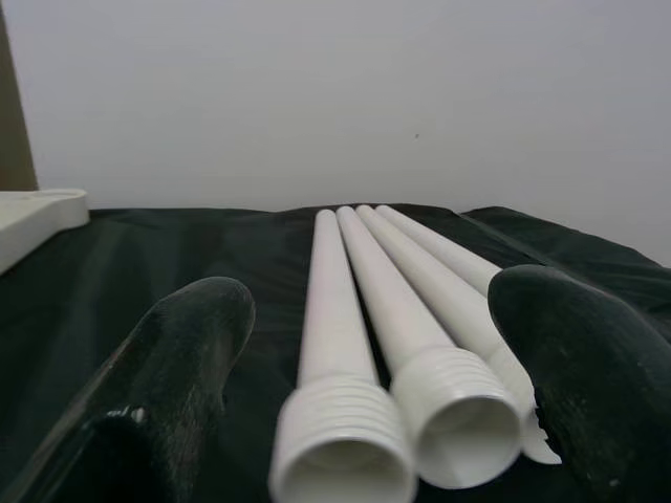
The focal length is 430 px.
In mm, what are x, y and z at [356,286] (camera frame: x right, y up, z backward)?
(16, -30, -305)

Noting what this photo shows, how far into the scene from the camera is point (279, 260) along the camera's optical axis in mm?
394

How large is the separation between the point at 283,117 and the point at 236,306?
543 mm

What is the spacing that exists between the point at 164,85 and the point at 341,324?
1.574ft

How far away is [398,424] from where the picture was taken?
146 millimetres

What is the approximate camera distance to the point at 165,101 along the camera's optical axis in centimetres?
56.0

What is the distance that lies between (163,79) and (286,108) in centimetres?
16.5

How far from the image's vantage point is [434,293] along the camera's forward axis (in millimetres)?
271

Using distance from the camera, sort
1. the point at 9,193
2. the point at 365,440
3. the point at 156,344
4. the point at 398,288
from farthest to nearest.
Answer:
the point at 9,193, the point at 398,288, the point at 365,440, the point at 156,344

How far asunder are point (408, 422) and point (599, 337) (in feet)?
0.34

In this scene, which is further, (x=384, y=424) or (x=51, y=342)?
(x=51, y=342)

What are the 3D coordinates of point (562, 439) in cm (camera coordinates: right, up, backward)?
(3.9, -3.4, -7.2)

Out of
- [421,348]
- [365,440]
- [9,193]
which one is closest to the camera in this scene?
[365,440]

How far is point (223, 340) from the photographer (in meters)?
0.08

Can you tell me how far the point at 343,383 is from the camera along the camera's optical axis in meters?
0.16

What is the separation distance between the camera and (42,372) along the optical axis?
202 millimetres

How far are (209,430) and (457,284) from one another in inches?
8.86

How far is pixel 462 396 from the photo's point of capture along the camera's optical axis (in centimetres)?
15.3

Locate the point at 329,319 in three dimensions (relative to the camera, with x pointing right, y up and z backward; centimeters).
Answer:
(-0.3, -3.9, -22.4)

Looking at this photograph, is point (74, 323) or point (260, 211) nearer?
point (74, 323)

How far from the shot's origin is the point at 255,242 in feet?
1.44

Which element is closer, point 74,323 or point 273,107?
point 74,323
